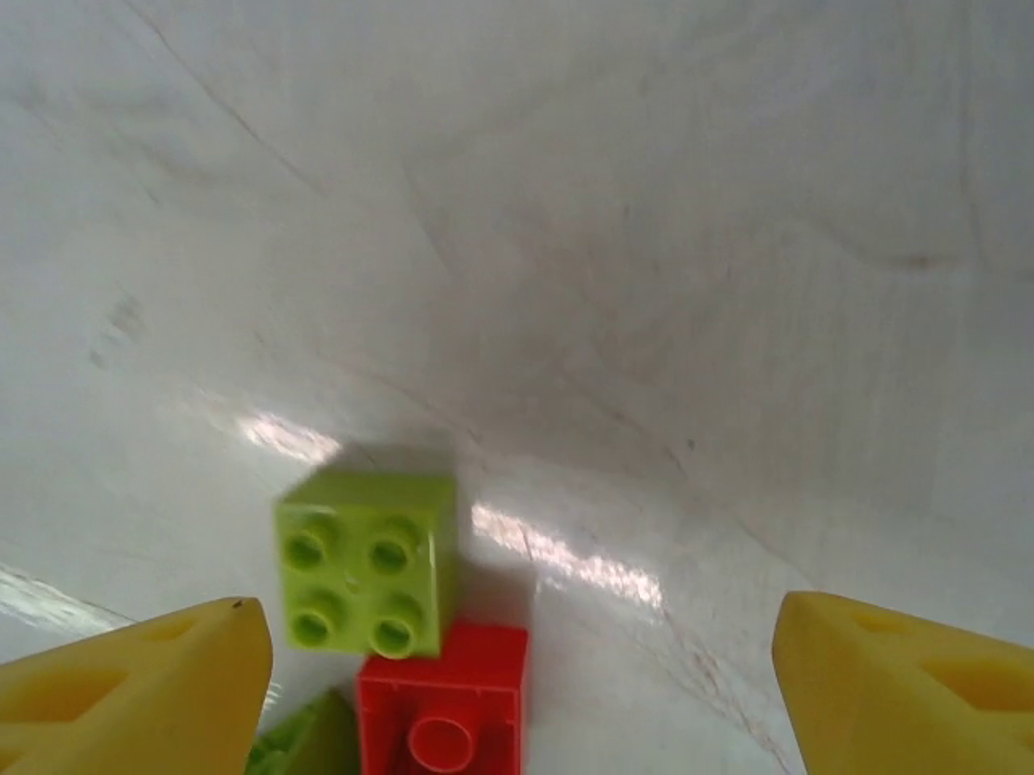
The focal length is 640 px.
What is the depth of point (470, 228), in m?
0.123
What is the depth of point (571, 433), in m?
0.129
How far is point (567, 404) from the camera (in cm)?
12.8
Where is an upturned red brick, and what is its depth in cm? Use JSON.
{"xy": [440, 703], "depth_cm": 12.6}
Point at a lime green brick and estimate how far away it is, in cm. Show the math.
Location: (364, 559)
Edges: (365, 469), (365, 654)
Span in pixels = 654 - 469 = 185 px
True span: about 3.7 cm
Depth = focal length * true span / span in pixels = 640 * 3.7 / 185 = 12.8 cm
